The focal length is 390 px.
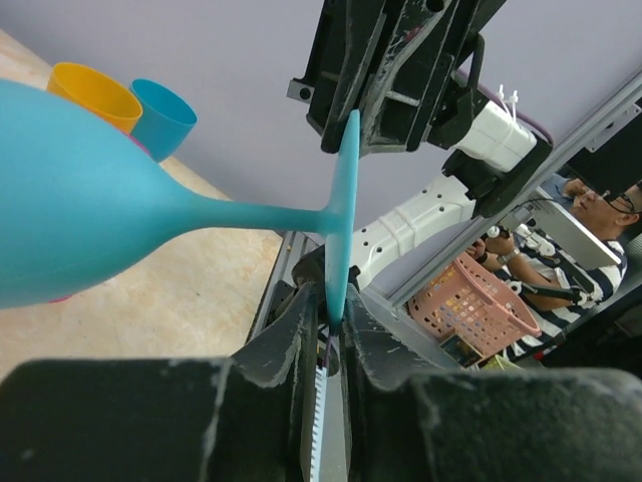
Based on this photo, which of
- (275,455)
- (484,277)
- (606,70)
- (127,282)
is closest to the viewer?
(275,455)

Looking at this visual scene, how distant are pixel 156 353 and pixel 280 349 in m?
0.386

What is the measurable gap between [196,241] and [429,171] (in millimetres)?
459

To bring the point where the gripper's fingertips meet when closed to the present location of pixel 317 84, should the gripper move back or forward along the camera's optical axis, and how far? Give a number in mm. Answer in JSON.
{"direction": "forward", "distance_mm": 46}

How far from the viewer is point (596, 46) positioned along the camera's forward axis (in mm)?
642

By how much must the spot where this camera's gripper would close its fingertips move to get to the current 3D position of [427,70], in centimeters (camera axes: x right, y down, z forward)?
(4.7, -10.0, 3.5)

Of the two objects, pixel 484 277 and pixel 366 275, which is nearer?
pixel 366 275

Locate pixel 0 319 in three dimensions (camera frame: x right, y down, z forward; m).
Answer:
(-0.284, 0.068, 0.338)

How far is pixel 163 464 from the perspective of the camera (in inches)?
1.16

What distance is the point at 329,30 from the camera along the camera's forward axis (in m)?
0.201

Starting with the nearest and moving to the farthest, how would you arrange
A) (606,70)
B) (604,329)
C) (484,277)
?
(606,70) → (484,277) → (604,329)

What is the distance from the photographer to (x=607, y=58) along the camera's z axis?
0.650m

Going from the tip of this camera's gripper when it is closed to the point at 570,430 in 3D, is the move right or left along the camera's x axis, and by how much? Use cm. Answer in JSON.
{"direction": "right", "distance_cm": 1.8}

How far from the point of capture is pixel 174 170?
700mm

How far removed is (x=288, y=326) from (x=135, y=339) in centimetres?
37.6

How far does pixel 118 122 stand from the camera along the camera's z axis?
37.6cm

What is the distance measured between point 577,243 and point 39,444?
3.799 ft

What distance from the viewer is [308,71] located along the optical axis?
0.694 feet

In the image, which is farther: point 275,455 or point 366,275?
point 366,275

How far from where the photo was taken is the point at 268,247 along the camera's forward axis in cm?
73.1

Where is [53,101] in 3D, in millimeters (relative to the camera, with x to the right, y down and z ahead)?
(-80, -41, 114)

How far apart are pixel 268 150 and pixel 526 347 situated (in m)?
1.403

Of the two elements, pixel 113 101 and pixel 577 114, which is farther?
pixel 577 114

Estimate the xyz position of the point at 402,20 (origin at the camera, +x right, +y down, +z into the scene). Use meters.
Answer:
(0.030, -0.086, 0.152)

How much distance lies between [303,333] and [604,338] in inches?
205.40

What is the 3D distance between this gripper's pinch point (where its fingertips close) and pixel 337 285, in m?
0.037

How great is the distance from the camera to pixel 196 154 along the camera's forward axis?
0.780 meters
